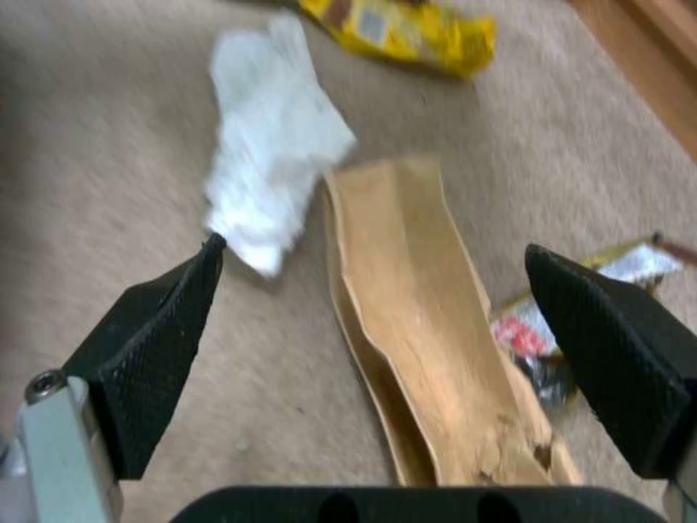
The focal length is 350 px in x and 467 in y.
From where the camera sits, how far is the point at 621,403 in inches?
3.24

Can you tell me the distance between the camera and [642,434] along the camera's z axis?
76 mm

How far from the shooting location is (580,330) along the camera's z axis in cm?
9.7

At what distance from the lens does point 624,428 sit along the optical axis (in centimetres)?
8.1

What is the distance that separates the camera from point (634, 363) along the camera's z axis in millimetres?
78

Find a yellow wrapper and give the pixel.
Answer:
(406, 30)

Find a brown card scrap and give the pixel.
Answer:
(414, 311)
